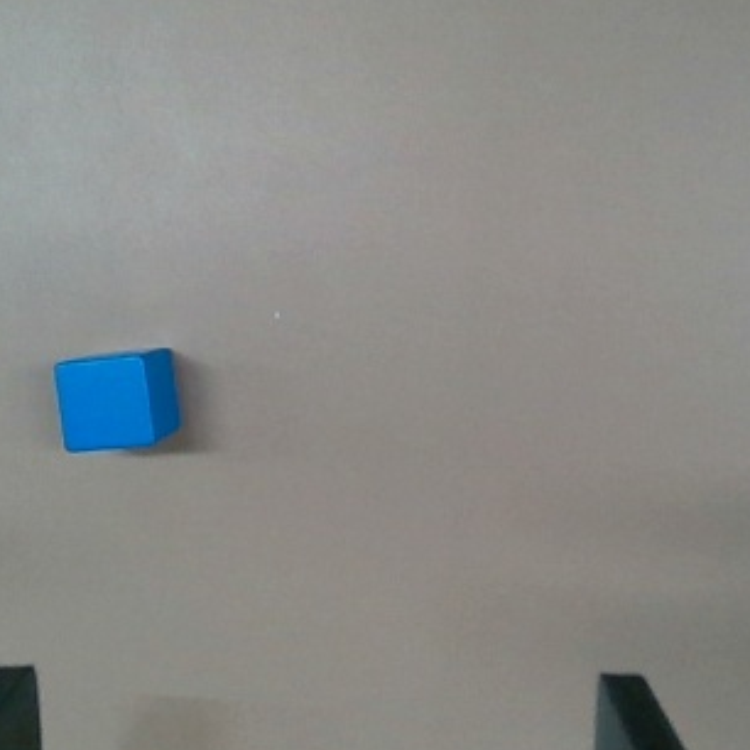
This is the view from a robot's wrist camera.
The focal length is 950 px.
In the real world, how wide is the blue block at pixel (116, 400)?
Options: 0.066 m | 0.044 m

0.066 m

From the camera, how far is the blue block at pixel (116, 400)?
Options: 0.275 m | 0.500 m

0.500 m

